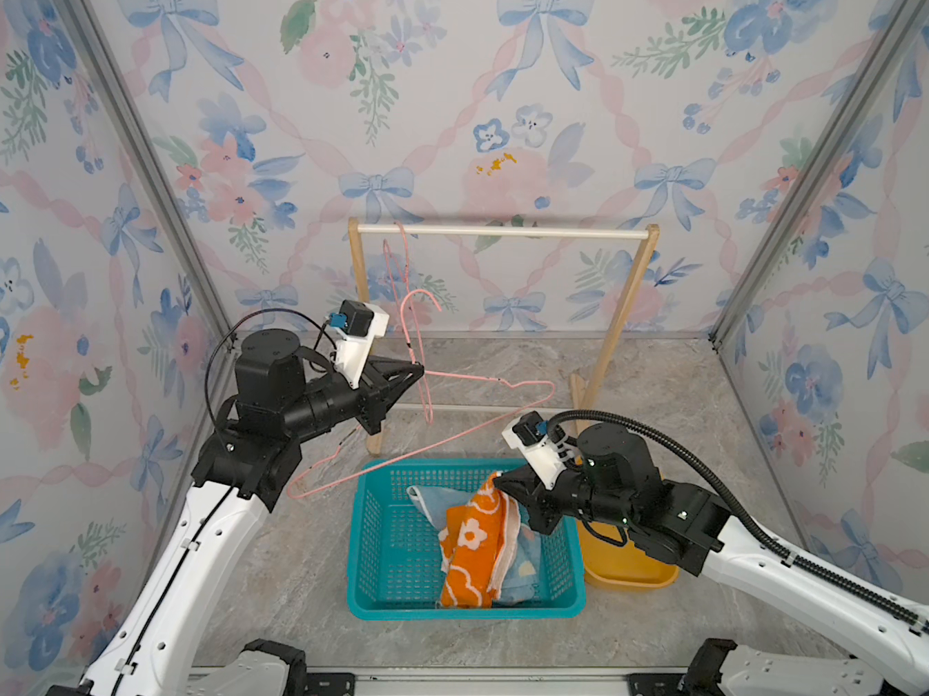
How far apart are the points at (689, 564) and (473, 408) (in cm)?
62.2
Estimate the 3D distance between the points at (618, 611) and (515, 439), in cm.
41.8
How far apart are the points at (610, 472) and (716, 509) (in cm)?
11.0
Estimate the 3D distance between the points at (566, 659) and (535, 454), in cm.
38.7
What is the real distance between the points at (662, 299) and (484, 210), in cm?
48.2
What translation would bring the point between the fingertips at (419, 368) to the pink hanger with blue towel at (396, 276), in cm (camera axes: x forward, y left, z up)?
48.3, 7.4, 22.4
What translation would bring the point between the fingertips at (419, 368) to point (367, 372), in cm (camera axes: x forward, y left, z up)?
-7.1, 5.7, -0.7
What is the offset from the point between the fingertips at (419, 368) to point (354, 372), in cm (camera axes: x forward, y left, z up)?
-8.5, 6.9, -0.7
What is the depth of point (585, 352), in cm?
119.8
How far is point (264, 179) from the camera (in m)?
0.964
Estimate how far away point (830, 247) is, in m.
0.930
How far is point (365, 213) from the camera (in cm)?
102.8
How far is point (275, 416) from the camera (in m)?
0.515
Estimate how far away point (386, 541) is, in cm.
91.5
